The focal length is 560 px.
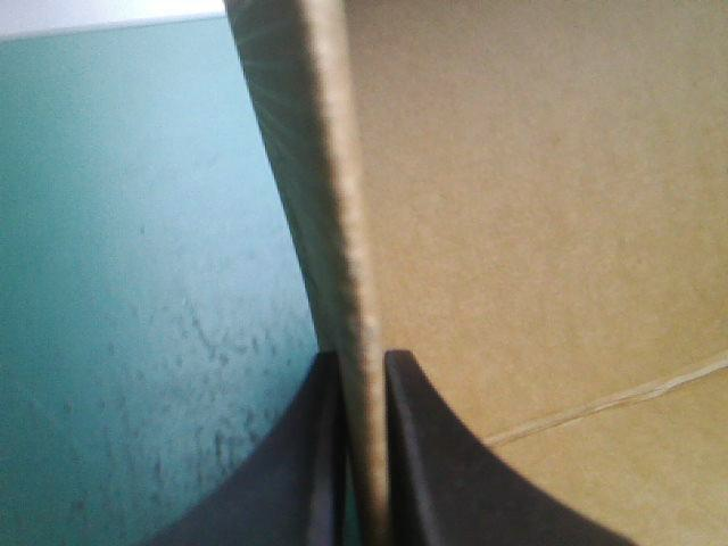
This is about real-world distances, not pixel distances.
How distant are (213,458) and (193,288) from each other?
0.332 ft

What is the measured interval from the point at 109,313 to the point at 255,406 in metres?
0.102

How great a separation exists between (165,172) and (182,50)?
0.116 metres

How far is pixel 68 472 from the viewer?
0.291 metres

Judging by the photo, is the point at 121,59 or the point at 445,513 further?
the point at 121,59

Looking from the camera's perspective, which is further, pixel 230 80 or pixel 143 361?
pixel 230 80

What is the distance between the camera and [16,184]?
36.1 centimetres

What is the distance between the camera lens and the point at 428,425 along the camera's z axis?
3.34 inches

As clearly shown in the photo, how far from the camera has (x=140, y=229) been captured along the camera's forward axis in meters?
0.361

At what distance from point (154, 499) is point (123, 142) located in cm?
23.2

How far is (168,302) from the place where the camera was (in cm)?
34.2

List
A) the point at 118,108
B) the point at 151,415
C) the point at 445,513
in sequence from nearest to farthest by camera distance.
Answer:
the point at 445,513, the point at 151,415, the point at 118,108

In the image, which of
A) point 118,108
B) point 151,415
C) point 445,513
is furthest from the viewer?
point 118,108

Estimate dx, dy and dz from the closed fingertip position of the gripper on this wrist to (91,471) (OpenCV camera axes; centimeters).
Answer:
(-14.0, 8.5, 17.3)

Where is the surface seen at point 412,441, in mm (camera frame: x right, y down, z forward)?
(8, 28, 81)

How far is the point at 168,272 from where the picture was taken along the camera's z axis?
1.149 ft

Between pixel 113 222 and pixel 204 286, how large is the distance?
73 mm

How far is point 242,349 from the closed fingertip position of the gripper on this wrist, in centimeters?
22.8

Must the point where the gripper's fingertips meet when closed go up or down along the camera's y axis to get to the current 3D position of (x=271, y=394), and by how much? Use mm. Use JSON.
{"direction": "down", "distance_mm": 55}

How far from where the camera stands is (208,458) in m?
0.305

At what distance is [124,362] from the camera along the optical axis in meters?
0.321

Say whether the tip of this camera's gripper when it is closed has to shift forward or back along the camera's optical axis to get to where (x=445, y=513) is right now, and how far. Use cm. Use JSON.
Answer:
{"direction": "back", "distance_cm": 5.7}

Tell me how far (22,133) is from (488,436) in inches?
14.00

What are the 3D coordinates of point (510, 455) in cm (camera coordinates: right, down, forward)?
(5.2, 7.2, 19.5)

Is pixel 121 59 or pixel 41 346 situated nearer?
pixel 41 346

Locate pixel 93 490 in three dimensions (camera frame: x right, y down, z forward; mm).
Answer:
(-135, 125, 289)

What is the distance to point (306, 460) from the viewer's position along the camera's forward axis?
7.7 centimetres
